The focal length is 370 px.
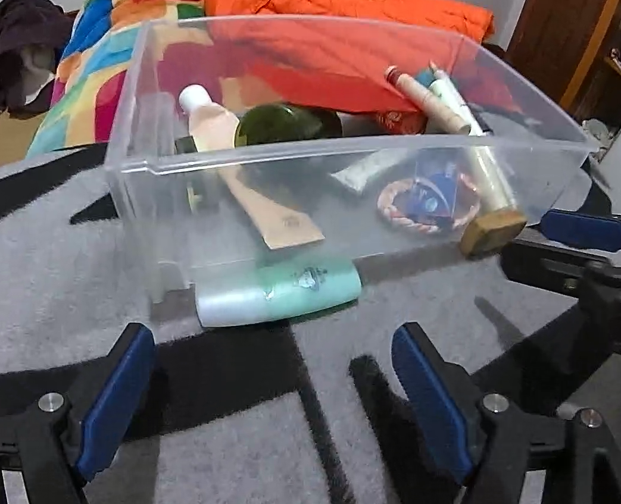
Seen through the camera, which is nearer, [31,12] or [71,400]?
[71,400]

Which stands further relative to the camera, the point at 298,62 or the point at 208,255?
the point at 298,62

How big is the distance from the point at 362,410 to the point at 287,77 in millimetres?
171

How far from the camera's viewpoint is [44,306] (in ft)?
0.439

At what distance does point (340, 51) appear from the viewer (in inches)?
9.40

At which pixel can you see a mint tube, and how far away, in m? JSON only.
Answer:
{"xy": [274, 294], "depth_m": 0.147}

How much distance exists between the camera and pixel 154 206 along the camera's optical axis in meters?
0.109

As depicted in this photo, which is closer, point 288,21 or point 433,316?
point 433,316

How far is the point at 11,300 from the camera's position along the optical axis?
0.131 metres

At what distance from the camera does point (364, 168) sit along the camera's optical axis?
5.00 inches

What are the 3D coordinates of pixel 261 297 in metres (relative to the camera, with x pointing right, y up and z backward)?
(-0.019, -0.018, -0.146)

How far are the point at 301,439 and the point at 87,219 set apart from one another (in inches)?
5.70

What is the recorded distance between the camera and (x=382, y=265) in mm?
182

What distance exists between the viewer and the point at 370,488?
0.115 meters

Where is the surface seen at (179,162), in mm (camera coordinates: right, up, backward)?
(-39, 26, -101)

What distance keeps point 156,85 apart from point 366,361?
0.203 metres

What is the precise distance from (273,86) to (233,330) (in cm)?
11.9

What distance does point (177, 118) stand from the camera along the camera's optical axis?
22.9 centimetres
